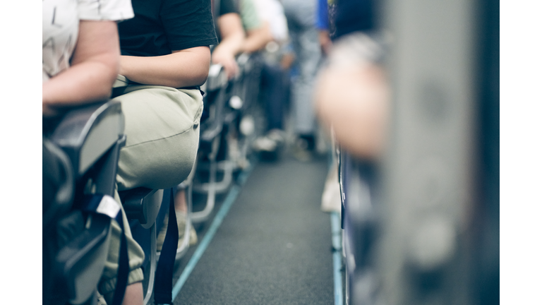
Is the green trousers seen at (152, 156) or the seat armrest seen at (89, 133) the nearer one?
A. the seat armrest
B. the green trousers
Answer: A.
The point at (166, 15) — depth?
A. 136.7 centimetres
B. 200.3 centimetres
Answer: B.
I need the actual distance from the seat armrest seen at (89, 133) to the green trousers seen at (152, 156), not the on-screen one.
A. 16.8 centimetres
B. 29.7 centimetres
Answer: B.
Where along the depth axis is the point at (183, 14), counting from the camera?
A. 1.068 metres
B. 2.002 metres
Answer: B.
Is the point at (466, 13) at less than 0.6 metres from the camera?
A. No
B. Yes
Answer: A.
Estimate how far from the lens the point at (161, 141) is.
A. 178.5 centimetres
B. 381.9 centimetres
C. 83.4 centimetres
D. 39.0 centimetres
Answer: A.
